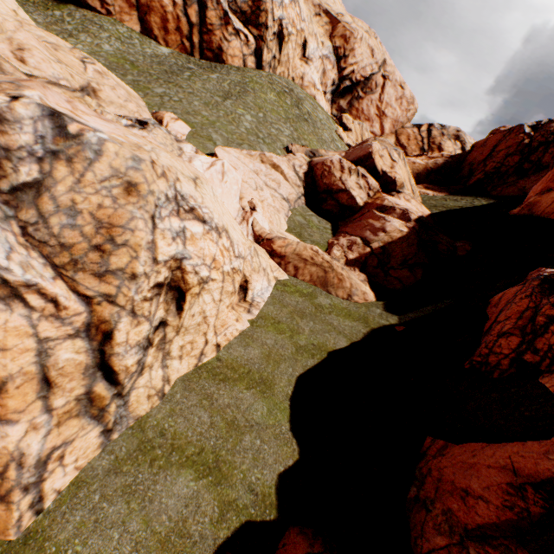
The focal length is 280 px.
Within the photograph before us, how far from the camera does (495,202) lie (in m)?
28.4

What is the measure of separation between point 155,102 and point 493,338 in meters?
29.3

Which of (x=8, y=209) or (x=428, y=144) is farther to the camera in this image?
(x=428, y=144)

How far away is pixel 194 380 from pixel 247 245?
19.7 ft

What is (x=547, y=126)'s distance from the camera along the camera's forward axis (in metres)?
34.2

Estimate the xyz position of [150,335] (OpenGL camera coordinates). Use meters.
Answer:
(-3.62, -1.67, -7.91)

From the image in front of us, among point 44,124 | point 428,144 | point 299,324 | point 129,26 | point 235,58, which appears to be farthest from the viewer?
point 428,144

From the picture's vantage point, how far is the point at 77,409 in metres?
6.90

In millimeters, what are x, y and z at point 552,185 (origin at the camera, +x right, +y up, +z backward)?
(20466, 6779, -20562)

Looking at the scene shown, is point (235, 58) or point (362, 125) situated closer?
point (235, 58)

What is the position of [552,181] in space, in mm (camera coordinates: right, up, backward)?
(20528, 7122, -20625)

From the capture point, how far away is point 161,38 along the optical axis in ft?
115

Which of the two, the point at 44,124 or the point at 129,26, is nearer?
the point at 44,124

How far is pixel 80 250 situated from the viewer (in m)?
6.76

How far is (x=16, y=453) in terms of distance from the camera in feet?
19.4

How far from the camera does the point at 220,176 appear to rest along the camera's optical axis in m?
15.2

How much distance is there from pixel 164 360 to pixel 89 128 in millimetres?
6840

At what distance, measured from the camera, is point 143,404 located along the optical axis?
8.45 metres

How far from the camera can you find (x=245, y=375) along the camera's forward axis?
34.0ft

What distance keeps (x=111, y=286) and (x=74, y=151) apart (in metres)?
3.50

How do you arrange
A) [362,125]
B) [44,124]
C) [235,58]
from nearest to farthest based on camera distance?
[44,124]
[235,58]
[362,125]

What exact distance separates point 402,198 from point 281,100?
74.6ft

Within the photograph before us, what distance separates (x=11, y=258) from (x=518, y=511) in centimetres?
1244
